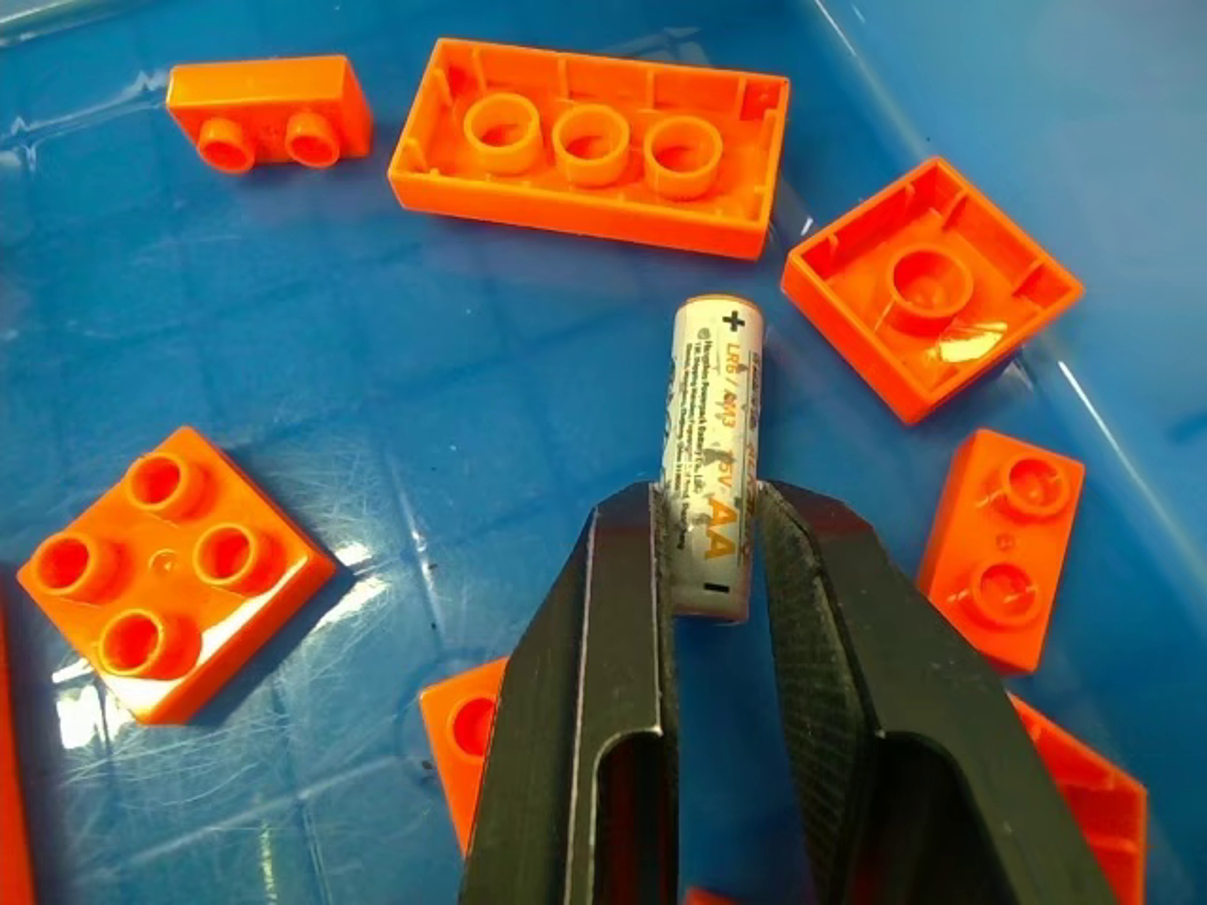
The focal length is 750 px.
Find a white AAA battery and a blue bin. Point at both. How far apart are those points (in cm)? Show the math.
White AAA battery: at (710, 447), depth ≈ 10.4 cm
Blue bin: at (438, 385), depth ≈ 12.5 cm
Gap across the image ≈ 4.4 cm
Depth gap = 12.5 − 10.4 = 2.1 cm
Distance = √(gap across the image² + depth gap²) = √(4.4² + 2.1²) = 4.9 cm
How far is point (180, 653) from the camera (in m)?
0.105
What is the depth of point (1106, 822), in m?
0.093
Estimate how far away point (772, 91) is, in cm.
12.9
